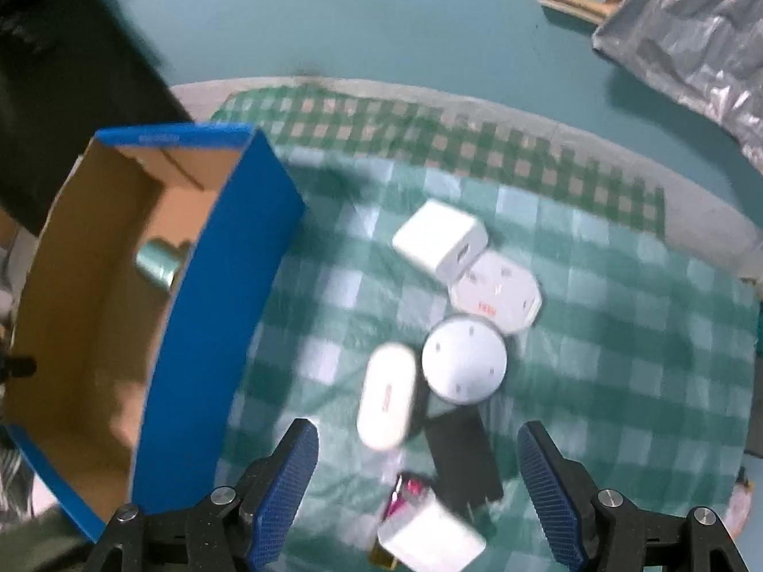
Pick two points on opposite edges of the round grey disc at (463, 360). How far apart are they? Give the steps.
Actual span: about 5.7 cm
Edges: (422, 360), (506, 360)
Span in pixels = 506 - 422 = 84 px
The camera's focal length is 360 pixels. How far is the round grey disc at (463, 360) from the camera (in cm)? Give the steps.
Distance = focal length * actual span / span in pixels = 360 * 5.7 / 84 = 24.4 cm
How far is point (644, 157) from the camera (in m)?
0.584
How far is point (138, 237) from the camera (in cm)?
28.8
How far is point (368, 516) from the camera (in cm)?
24.5
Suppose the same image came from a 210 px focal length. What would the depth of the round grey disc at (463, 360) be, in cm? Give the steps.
Distance = focal length * actual span / span in pixels = 210 * 5.7 / 84 = 14.2 cm
